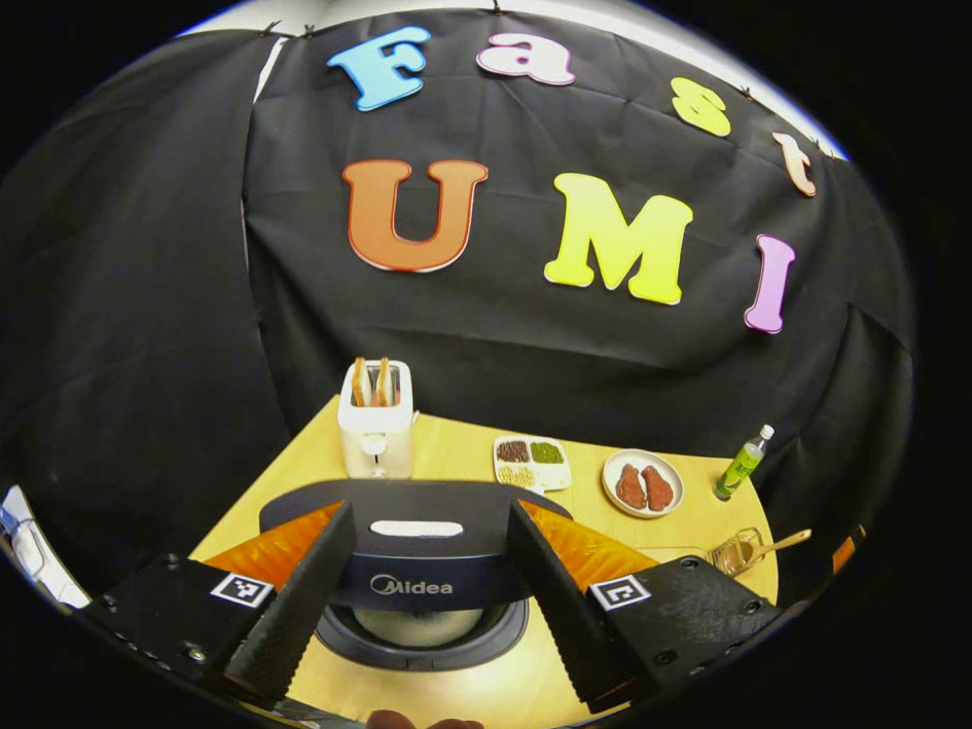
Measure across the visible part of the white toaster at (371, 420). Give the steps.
Physical span ≈ 11.3 cm
Endpoints: (337, 420), (414, 420)
Apparent span = 414 - 337 = 77 px
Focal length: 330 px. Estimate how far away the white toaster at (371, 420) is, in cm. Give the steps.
Depth = focal length * physical span / apparent span = 330 * 11.3 / 77 = 48.4 cm
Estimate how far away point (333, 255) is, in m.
0.676
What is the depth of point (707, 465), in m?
0.575
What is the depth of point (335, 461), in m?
0.578
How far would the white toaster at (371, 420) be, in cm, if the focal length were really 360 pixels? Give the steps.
Depth = focal length * physical span / apparent span = 360 * 11.3 / 77 = 52.8 cm
